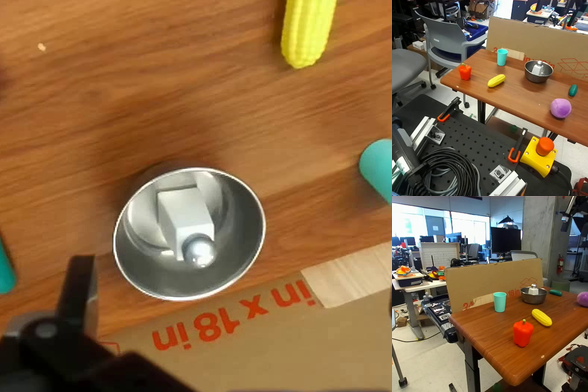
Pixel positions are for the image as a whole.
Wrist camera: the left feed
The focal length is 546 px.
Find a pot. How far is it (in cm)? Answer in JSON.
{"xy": [228, 270], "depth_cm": 46.4}
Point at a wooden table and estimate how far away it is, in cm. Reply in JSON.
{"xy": [121, 59], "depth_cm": 39.6}
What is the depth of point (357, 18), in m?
0.41
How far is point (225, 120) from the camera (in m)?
0.43
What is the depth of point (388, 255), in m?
0.53
